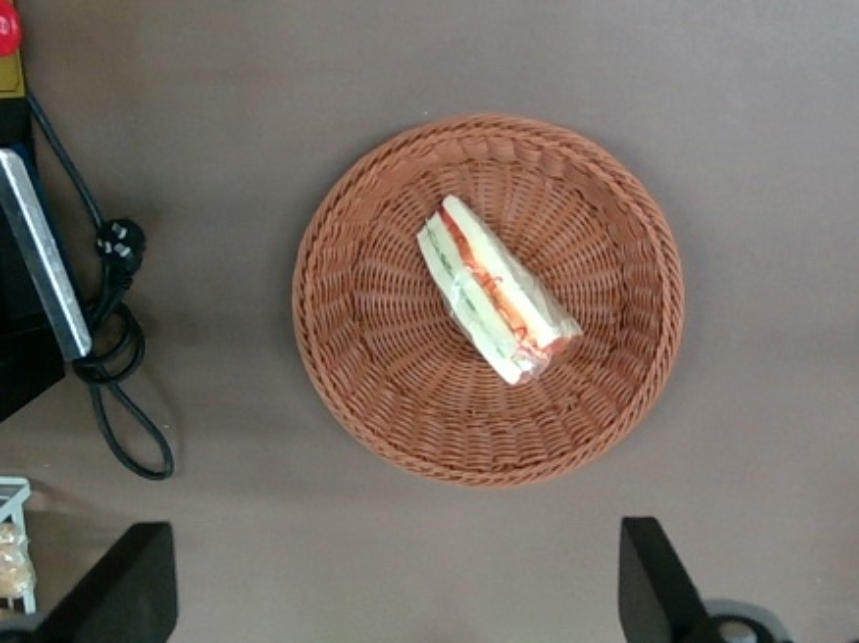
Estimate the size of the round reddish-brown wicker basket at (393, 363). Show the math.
Real span ≈ 29.2 cm
Opposite edges: (293, 300), (681, 300)
Span in pixels = 681 - 293 = 388 px
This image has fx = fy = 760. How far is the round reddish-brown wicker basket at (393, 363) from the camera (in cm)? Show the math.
Distance from the camera = focal length · real span / span in pixels = 760 · 29.2 / 388 = 57.2 cm
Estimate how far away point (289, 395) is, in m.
0.649
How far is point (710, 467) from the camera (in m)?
0.665
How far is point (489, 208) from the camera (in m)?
0.590
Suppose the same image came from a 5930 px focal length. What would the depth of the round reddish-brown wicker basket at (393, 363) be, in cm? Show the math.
Distance from the camera = focal length · real span / span in pixels = 5930 · 29.2 / 388 = 446.3 cm
